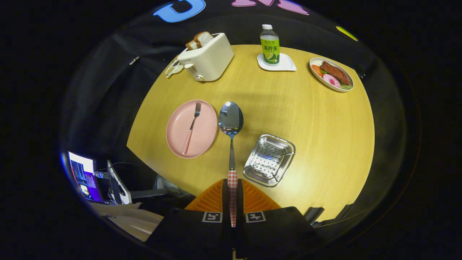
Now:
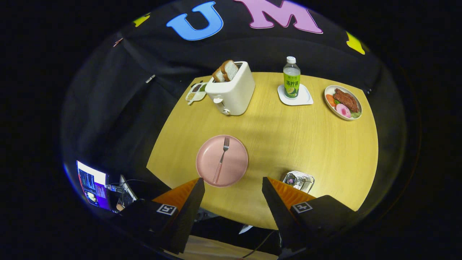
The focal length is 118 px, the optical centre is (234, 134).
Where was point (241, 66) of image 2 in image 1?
[217, 36]
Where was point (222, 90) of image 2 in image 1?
[192, 55]
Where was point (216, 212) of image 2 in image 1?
[188, 190]
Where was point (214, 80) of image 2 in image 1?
[188, 49]
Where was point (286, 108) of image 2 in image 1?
[265, 74]
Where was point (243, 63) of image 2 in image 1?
[220, 34]
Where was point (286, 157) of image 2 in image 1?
[263, 121]
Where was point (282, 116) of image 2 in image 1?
[259, 81]
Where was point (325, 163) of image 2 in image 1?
[311, 131]
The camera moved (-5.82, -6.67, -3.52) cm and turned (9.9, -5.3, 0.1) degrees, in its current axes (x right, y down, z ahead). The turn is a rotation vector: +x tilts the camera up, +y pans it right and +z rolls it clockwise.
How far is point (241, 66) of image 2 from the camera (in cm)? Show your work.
In image 1: (217, 36)
Lens distortion: too large to triangulate
Estimated depth: about 37.9 cm
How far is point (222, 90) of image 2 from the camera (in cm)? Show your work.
In image 1: (192, 55)
Lens distortion: too large to triangulate
Estimated depth: about 35.4 cm
